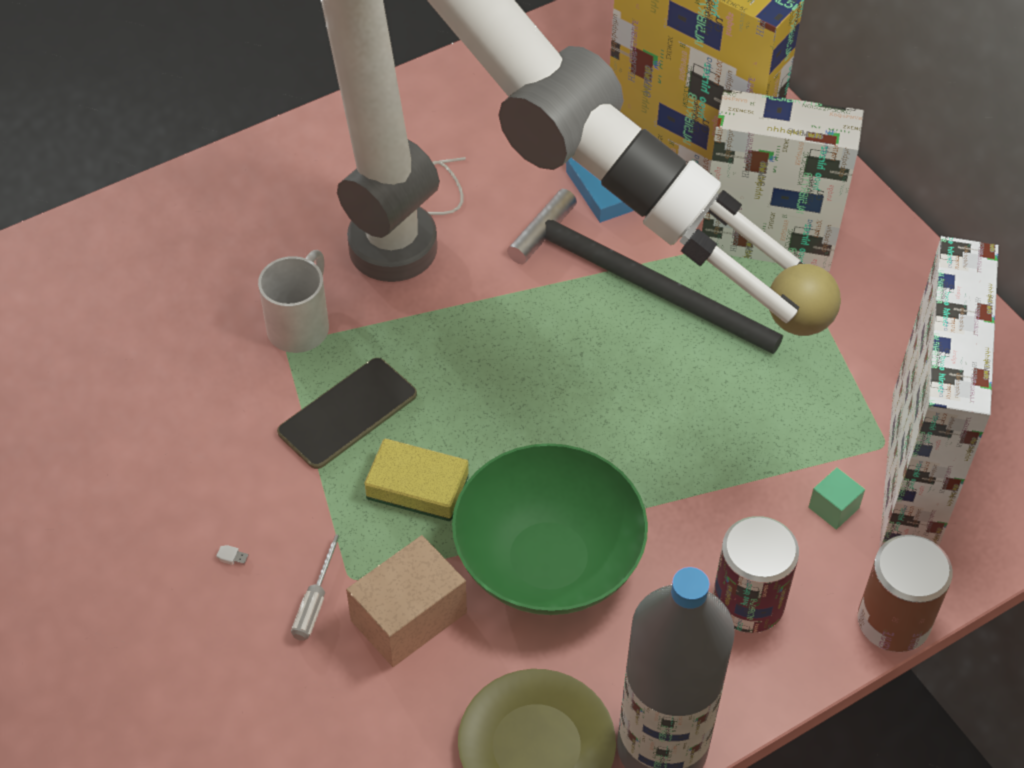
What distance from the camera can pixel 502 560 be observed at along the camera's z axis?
5.837 ft

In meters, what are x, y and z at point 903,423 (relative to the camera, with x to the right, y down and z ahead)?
(0.399, 0.040, 1.763)

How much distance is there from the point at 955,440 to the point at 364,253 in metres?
0.72

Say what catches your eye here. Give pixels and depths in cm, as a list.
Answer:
- box [407, 600]: 168.3 cm

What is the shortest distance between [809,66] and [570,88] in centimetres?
69.3

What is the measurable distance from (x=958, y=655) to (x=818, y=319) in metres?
1.07

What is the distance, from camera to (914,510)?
172.1 cm

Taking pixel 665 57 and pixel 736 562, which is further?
pixel 665 57

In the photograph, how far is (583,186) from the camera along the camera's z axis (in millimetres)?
2071

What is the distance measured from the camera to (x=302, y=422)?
1878 millimetres

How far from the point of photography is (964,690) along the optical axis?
250.6 cm

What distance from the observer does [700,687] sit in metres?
1.48

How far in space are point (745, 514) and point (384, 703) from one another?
43.0cm

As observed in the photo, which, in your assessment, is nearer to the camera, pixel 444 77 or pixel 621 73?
pixel 621 73

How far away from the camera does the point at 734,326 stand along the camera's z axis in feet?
6.38

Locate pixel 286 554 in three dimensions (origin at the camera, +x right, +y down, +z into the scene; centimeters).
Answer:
(-23.3, 17.6, 178.9)

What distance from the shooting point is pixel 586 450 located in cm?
178.9

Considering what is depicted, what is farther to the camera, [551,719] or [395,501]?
[395,501]
